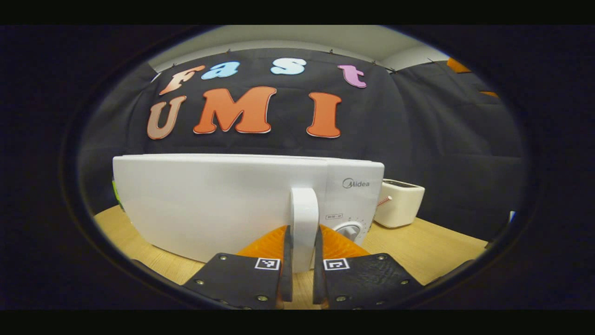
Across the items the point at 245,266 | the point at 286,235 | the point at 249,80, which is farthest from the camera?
the point at 249,80

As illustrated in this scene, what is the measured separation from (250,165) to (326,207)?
82mm

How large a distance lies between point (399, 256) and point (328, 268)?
11.16 inches

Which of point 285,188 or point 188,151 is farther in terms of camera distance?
point 188,151

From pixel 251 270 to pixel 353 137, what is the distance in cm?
76.6

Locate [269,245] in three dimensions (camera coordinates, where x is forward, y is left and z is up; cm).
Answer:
(9.6, 2.1, -6.3)

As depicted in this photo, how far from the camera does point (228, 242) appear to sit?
0.427 ft

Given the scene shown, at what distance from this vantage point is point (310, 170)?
0.128 m

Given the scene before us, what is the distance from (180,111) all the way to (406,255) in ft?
3.614

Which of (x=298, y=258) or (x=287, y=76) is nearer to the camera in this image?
(x=298, y=258)

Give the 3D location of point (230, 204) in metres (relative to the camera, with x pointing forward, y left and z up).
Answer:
(0.124, 0.062, -0.036)

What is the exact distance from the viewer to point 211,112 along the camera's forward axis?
1.947ft

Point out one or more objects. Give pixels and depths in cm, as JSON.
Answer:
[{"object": "microwave oven", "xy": [223, 200], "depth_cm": 12.2}]

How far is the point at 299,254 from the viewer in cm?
11.4

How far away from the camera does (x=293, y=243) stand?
0.366 ft

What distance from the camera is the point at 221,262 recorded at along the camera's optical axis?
0.203ft

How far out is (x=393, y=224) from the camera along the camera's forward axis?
1.067ft

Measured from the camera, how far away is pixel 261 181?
0.405 ft
